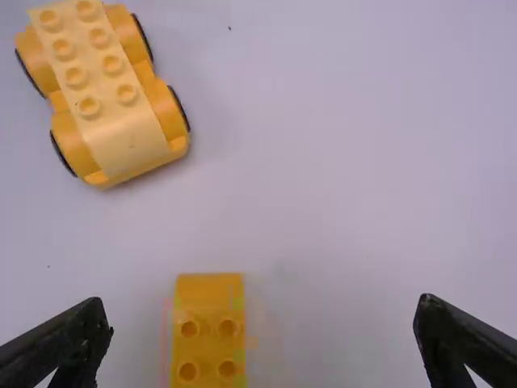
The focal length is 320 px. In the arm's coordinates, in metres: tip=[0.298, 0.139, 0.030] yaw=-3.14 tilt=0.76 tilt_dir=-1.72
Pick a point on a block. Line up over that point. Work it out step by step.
Block: at (208, 328)
Spot straight below the gripper: (247, 307)
Gap right in the picture ≈ -0.016 m
Gap up in the picture ≈ -0.008 m
Picture right, in the arm's axes = (cos(yaw), sin(yaw)) = (cos(-3.14), sin(-3.14)) = (-1.000, -0.002)
Picture up, in the arm's axes = (-sin(yaw), cos(yaw)) = (0.002, -1.000)
Move = gap right · picture right + gap up · picture up = -0.016 · (-1.000, -0.002) + (-0.008) · (0.002, -1.000) = (0.016, 0.008) m
Goal = tip + move = (0.298, 0.139) + (0.016, 0.008) = (0.314, 0.147) m
Distance to move = √(0.016² + 0.008²) = 0.018 m
Lined up before moving (within 0.02 m)? 0.018 < 0.02, so yes
